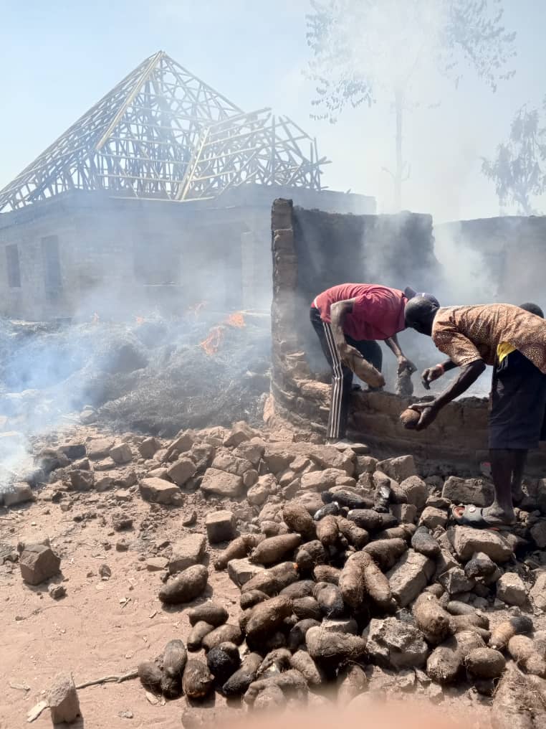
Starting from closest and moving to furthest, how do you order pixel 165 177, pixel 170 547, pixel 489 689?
1. pixel 489 689
2. pixel 170 547
3. pixel 165 177

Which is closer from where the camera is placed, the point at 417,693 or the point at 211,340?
the point at 417,693

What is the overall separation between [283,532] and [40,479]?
124 inches

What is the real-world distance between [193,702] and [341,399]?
3.12 metres

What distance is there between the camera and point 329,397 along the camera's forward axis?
5605mm

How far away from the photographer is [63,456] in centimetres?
615

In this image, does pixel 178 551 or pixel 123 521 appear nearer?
pixel 178 551

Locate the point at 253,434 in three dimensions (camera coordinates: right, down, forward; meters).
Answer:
(-0.21, 0.75, 5.94)

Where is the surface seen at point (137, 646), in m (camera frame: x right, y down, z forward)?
(-0.77, 1.60, 3.12)

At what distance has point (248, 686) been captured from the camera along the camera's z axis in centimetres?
260

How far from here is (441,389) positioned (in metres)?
8.23

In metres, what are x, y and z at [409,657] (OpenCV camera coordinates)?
(0.67, 1.43, 2.70)

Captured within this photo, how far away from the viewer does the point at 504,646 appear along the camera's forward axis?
2.77m

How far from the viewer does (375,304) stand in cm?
518

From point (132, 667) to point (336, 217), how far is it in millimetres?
6767

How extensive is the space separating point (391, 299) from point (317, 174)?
43.5 feet

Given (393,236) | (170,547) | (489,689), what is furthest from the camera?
(393,236)

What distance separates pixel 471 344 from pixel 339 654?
82.7 inches

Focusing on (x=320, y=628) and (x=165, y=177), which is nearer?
(x=320, y=628)

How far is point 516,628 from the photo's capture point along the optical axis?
285 cm

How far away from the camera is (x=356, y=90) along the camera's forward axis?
2069cm

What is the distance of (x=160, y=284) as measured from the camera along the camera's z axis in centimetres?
1734

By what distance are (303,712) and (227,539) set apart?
1.94 m
